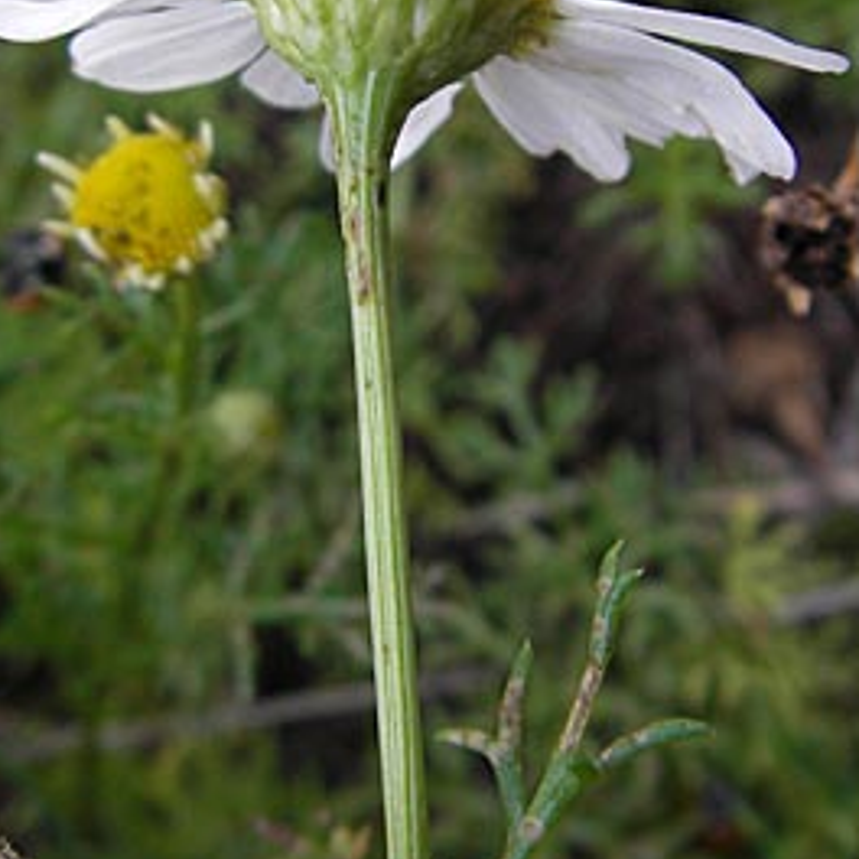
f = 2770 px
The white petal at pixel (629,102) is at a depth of 9.8 cm.
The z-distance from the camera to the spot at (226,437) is 12.4 cm.
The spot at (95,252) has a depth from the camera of 11.1 cm.
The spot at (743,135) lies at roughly 9.4 cm from the camera.
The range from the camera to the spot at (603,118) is 10.0 cm.
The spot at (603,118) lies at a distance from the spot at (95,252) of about 2.3 cm.
